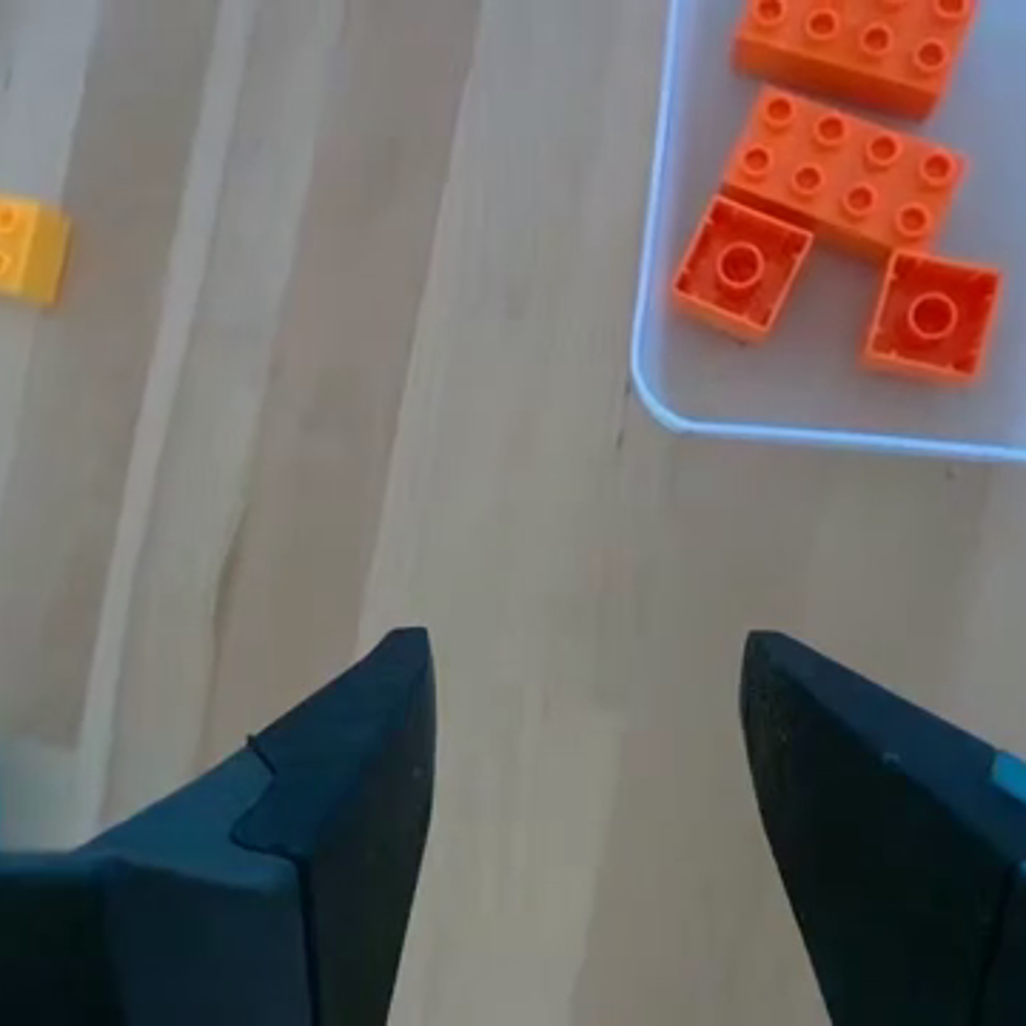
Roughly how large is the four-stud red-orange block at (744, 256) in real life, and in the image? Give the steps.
Physical span ~ 3.6 cm
Edge pixels: (713, 327), (763, 215)
Span in pixels = sqrt((763 - 713)**2 + (327 - 215)**2) = 123 px
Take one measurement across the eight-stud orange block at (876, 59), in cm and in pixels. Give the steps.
Physical span ~ 6.5 cm
Edge pixels: (733, 59), (956, 59)
Span in pixels = 956 - 733 = 223 px
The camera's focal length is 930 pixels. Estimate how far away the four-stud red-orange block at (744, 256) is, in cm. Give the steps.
Depth = focal length * physical span / span in pixels = 930 * 3.6 / 123 = 27.2 cm
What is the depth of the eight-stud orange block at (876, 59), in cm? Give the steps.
Depth = focal length * physical span / span in pixels = 930 * 6.5 / 223 = 27.1 cm
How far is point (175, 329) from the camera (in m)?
0.327
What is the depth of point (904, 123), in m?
0.289
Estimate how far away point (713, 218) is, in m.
0.281
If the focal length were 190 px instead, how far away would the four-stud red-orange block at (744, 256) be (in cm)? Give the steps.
Depth = focal length * physical span / span in pixels = 190 * 3.6 / 123 = 5.6 cm
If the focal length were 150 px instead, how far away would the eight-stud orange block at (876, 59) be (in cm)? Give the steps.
Depth = focal length * physical span / span in pixels = 150 * 6.5 / 223 = 4.4 cm
